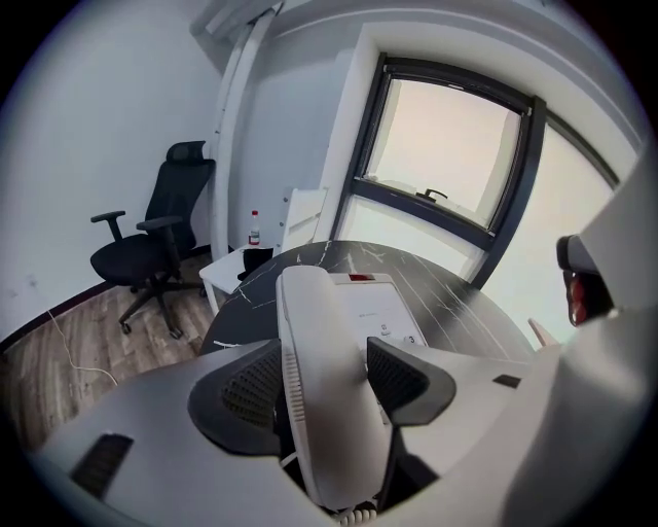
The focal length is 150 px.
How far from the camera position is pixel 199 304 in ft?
2.927

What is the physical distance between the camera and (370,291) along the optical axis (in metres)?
0.185

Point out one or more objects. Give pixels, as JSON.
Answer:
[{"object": "handset", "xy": [316, 422]}]

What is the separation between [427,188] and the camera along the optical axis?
29.16 inches

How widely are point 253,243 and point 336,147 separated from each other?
0.692 meters

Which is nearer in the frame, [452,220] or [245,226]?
[452,220]

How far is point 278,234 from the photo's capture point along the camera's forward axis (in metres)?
0.401

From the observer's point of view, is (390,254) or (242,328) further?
(390,254)

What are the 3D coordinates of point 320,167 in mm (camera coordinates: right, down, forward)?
(-36, -459, 668)

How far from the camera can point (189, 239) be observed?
0.781 metres

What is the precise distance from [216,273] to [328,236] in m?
0.709

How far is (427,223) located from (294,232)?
0.772 m

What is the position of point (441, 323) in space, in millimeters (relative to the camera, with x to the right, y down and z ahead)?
(229, 121, 261)

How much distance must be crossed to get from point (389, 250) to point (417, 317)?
31.3 cm

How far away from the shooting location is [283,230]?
39.0 centimetres

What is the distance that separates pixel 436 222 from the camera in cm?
74.2

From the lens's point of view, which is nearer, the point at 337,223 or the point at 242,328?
the point at 242,328

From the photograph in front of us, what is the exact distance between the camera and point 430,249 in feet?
2.769
